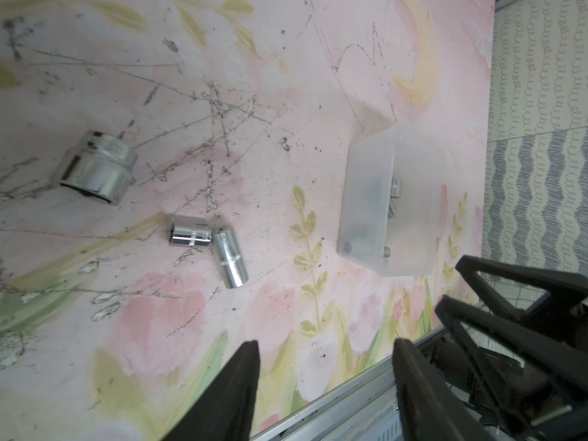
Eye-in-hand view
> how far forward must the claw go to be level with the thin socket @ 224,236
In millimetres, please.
Roughly 104 mm.
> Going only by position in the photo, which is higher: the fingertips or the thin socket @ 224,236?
In the photo, the thin socket @ 224,236 appears higher than the fingertips.
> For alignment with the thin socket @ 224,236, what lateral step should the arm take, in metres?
0.079 m to the left, more or less.
